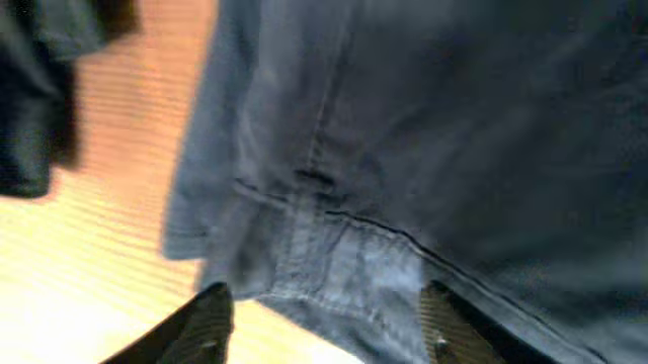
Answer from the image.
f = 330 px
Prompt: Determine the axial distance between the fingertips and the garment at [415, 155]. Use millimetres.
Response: around 18 millimetres

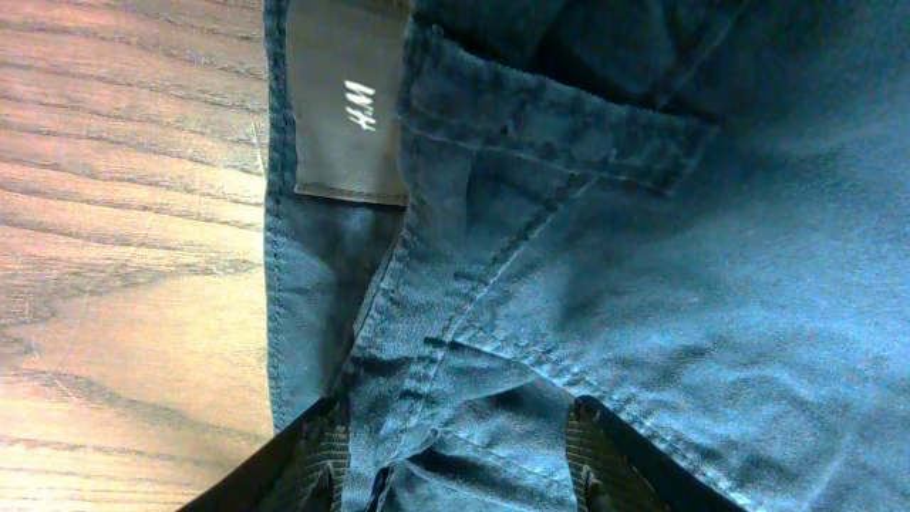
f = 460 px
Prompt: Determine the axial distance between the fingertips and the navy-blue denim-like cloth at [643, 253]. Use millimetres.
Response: around 13 millimetres

